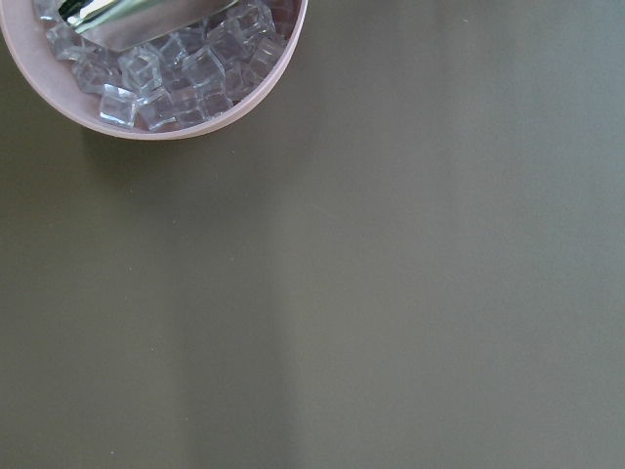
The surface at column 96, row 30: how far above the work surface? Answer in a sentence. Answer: Its height is 7.8 centimetres.
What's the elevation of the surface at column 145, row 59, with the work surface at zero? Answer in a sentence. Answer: Its height is 5.9 centimetres.
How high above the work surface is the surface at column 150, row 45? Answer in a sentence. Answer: It's 6.1 centimetres up.
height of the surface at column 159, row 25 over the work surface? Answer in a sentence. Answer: Its height is 7.7 centimetres.
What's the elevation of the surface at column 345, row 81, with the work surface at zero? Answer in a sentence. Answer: Its height is 0.0 centimetres.
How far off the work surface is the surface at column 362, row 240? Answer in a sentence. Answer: Its height is 0.0 centimetres.
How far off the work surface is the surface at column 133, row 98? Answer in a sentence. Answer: It's 5.6 centimetres up.
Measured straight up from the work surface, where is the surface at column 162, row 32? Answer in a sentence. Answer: It's 7.3 centimetres up.
